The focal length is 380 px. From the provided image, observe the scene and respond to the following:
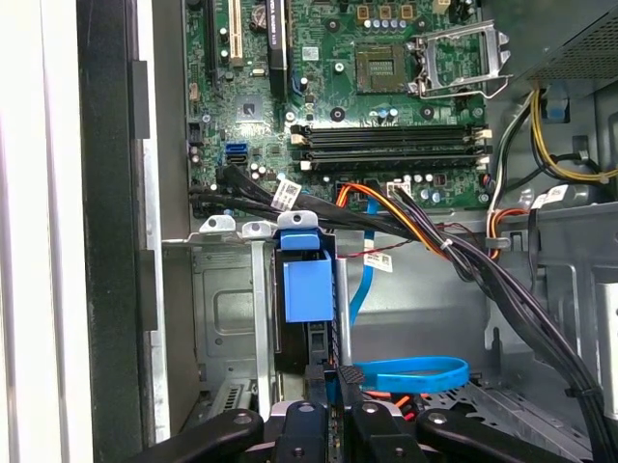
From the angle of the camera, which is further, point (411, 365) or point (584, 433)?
point (584, 433)

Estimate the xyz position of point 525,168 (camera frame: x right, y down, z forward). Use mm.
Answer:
(191, -60, 331)

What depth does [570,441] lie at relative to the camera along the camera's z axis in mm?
220

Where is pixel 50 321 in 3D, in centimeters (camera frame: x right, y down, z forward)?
(-21.2, 7.0, 31.2)

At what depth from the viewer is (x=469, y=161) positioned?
306 millimetres

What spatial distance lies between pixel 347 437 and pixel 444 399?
0.214 metres

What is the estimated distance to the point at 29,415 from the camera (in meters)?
0.310

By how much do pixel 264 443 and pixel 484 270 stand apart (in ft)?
0.640

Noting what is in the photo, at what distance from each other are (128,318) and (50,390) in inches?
9.41

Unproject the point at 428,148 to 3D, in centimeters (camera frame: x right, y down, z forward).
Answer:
(9.8, -7.2, 30.9)

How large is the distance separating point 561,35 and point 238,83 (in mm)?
229

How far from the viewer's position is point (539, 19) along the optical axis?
26.2cm

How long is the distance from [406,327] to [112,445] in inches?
9.70

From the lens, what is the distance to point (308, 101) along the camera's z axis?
12.26 inches

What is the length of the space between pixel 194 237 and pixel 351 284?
18.3 cm

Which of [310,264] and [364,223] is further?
[364,223]

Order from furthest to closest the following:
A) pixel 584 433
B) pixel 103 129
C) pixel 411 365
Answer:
pixel 584 433 → pixel 411 365 → pixel 103 129

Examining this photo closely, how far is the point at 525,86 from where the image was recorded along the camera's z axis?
30.5 cm

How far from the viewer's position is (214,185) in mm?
295

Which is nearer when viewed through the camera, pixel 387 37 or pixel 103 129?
pixel 103 129

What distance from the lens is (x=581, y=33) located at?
229 millimetres

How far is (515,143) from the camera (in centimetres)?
33.1

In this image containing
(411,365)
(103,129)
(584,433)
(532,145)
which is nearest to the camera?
(103,129)
